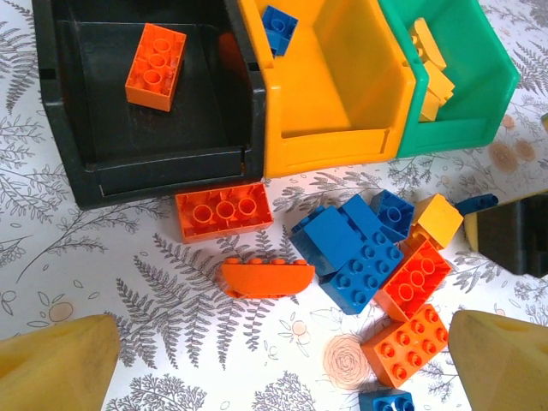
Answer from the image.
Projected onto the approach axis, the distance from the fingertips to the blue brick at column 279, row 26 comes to 27.6 cm.
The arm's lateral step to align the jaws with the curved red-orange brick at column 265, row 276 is 0.9 cm to the left.
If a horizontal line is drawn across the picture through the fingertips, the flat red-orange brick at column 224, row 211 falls above it.
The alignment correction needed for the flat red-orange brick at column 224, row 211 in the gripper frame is 3.9 cm to the left and 3.4 cm down.
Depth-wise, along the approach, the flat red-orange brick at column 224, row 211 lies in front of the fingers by 14.1 cm.
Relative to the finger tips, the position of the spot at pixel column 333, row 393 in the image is lower.
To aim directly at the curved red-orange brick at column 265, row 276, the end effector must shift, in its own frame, down.
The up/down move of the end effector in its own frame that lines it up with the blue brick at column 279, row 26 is 8.8 cm up.
